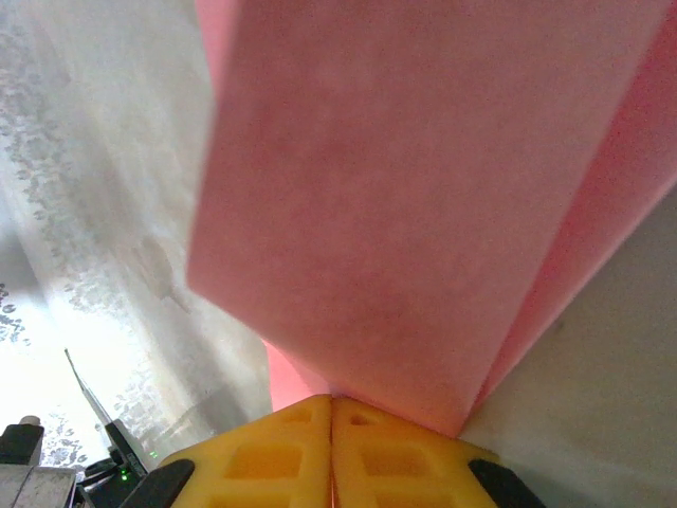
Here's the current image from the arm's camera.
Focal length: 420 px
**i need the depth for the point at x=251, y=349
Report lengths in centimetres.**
Depth: 11.7 cm.

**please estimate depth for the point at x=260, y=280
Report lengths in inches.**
Approximately 3.7 in.

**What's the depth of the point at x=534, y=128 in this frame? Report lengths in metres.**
It's about 0.042 m away.

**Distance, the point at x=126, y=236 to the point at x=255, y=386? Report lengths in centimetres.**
Roughly 8.8 cm in a straight line.

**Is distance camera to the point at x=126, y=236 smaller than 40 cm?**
yes

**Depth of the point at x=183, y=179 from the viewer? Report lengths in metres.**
0.109 m.

